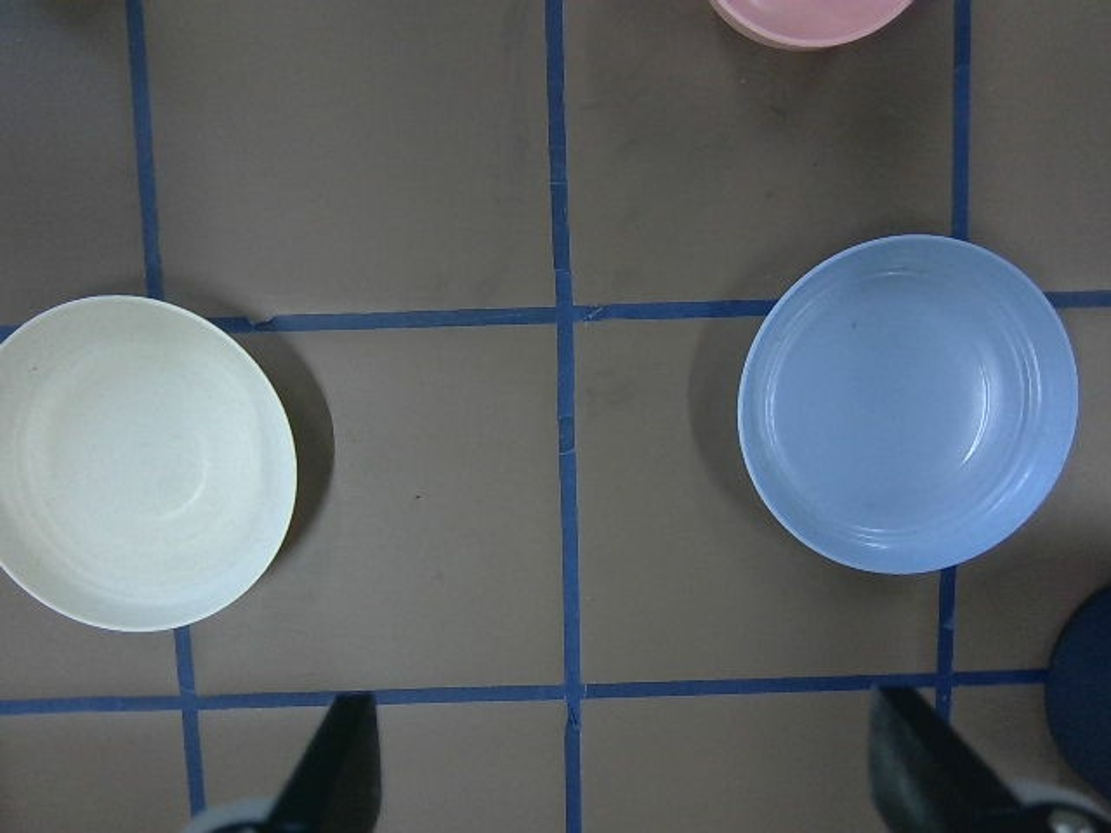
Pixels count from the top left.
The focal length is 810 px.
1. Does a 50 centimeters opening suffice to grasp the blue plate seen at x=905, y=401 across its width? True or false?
True.
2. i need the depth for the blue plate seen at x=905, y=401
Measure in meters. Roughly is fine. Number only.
0.49
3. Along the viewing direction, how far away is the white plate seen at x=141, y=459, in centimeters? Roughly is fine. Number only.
50
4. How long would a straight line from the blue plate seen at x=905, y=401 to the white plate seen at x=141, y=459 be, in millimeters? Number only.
469
